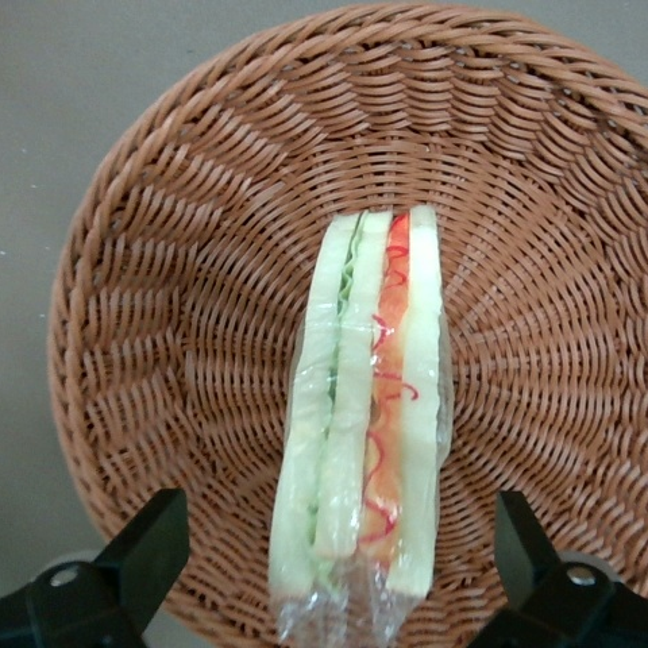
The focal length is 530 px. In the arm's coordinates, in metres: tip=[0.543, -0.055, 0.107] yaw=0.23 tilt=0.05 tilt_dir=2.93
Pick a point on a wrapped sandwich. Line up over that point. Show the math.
Wrapped sandwich: pixel (363, 427)
Where the gripper would land: (345, 498)
Offset right in the picture ≈ 0.006 m
Offset up in the picture ≈ 0.022 m
Picture right, in the arm's axes = (cos(yaw), sin(yaw)) = (cos(0.23), sin(0.23)) = (0.974, 0.228)
Picture up, in the arm's axes = (-sin(yaw), cos(yaw)) = (-0.228, 0.974)
Move = offset right × picture right + offset up × picture up = 0.006 × (0.974, 0.228) + 0.022 × (-0.228, 0.974) = (0.001, 0.023) m
New position = tip + move = (0.543, -0.055) + (0.001, 0.023) = (0.544, -0.032) m
Distance to move = √(0.001² + 0.023²) = 0.023 m
Lined up already (within 0.02 m)? 0.023 ≥ 0.02, so no
